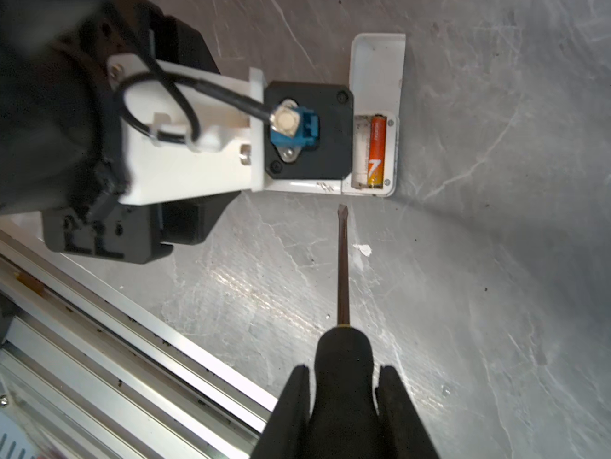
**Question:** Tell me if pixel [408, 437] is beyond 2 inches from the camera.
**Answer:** yes

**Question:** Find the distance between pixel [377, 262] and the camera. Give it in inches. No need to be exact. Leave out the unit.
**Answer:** 9

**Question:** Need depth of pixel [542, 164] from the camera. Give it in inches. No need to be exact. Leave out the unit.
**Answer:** 7

